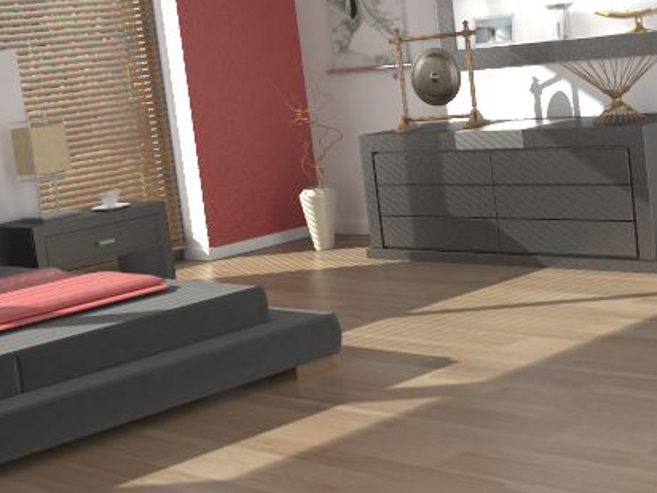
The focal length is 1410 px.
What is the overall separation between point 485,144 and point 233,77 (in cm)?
188

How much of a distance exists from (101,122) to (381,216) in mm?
1549

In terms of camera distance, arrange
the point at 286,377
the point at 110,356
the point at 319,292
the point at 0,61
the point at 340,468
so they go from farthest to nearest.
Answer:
the point at 0,61 > the point at 319,292 > the point at 286,377 > the point at 110,356 > the point at 340,468

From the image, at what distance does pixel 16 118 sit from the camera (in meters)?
6.69

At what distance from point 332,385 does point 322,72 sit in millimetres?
3568

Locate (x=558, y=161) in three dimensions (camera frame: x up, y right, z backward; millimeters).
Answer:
(360, 982, -5964)

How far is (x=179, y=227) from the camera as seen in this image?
25.1 ft

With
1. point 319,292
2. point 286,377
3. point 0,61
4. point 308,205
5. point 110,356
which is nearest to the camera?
point 110,356

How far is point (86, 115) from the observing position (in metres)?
7.25

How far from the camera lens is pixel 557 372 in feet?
14.2

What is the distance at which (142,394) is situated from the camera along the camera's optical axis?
4.25 metres

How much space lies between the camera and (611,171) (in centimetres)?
576

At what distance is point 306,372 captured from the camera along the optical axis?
4.70 metres

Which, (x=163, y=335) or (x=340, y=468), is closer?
(x=340, y=468)

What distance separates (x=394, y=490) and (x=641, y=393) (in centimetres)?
93

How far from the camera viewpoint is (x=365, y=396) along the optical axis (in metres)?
4.35

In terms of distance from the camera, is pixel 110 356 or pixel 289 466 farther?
pixel 110 356

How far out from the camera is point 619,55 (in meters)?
6.28

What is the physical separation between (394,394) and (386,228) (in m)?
2.58

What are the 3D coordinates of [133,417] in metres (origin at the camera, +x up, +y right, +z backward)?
(-0.50, -0.57, -4.24)

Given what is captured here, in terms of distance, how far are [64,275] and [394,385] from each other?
151 cm

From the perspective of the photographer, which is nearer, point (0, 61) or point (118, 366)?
point (118, 366)

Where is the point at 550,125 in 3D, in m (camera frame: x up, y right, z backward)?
(0.53, 0.98, -6.14)
